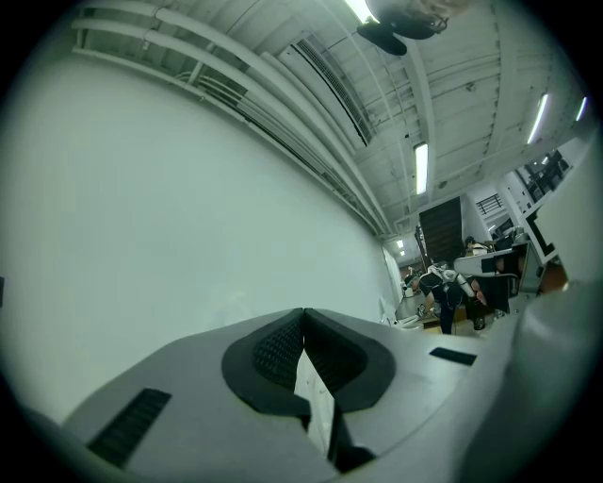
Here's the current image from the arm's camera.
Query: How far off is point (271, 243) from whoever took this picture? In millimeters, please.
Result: 915 mm
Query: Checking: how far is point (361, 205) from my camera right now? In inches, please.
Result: 101.1 in
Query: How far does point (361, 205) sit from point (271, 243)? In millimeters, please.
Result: 2229 mm
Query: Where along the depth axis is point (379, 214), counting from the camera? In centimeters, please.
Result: 292.9 cm
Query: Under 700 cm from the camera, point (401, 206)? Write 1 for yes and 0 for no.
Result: 1
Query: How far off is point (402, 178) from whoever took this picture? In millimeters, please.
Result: 2328 mm
